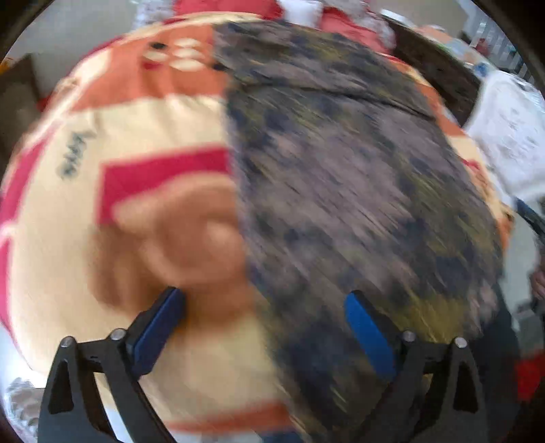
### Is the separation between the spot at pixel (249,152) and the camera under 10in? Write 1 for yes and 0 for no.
1

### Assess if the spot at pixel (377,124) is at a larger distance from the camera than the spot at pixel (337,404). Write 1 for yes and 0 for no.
1

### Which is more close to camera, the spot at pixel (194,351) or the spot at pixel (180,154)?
The spot at pixel (194,351).

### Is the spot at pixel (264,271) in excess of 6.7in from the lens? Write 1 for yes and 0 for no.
0

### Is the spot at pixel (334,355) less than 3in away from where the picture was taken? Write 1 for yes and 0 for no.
0

